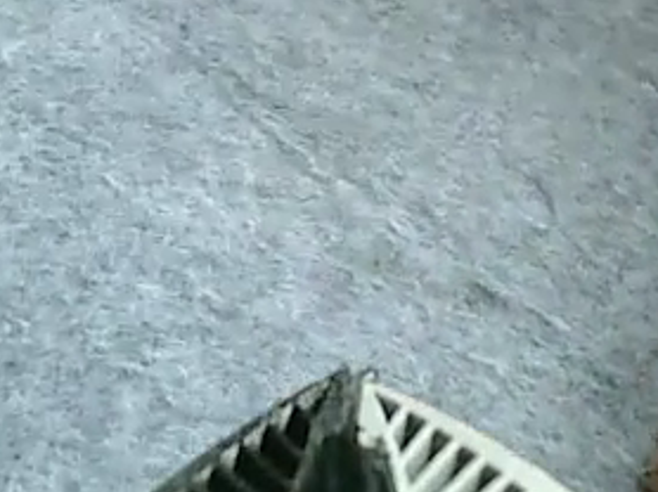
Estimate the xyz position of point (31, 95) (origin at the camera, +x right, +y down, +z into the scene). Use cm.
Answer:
(-6.1, -3.1, 22.8)

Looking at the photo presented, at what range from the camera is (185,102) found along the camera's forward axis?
0.780 ft

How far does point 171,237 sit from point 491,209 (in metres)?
0.07

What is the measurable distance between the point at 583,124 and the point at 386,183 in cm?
6.0

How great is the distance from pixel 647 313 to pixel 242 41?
11.3 cm

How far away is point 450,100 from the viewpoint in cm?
25.8

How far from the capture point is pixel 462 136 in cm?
25.3

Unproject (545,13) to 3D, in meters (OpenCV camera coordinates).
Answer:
(0.058, -0.063, 0.282)

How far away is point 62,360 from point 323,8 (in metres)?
0.11

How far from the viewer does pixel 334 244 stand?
0.23 meters

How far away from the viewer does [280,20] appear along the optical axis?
256 millimetres

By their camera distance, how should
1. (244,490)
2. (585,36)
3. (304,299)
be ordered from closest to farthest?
(244,490)
(304,299)
(585,36)

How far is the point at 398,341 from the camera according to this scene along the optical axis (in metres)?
0.22

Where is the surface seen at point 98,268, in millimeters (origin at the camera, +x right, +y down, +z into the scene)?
(-45, 4, 212)

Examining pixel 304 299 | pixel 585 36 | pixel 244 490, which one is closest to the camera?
pixel 244 490

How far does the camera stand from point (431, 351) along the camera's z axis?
0.22 metres

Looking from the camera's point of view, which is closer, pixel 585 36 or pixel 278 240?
pixel 278 240

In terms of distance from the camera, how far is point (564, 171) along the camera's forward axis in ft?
0.84

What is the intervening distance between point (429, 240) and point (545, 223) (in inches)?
1.20

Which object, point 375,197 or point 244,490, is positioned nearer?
point 244,490

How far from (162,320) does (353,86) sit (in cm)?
7.7

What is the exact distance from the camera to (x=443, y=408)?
0.707ft

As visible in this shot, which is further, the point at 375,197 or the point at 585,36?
the point at 585,36
